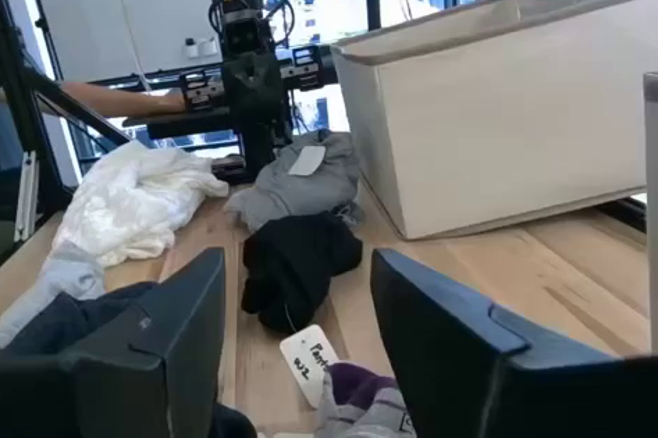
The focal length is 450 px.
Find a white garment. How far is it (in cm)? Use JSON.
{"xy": [143, 188], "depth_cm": 60.8}
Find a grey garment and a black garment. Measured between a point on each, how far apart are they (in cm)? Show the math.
Grey garment: pixel (287, 195), depth ~ 52.8 cm
Black garment: pixel (305, 249), depth ~ 41.2 cm
Gap across the image ~ 4.9 cm
Depth gap = 52.8 - 41.2 = 11.6 cm
Straight-line distance = sqrt(gap across the image**2 + depth gap**2) = sqrt(4.9**2 + 11.6**2) = 12.6 cm
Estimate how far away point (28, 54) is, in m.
0.691
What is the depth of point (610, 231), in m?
0.446
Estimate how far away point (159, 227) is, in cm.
54.9
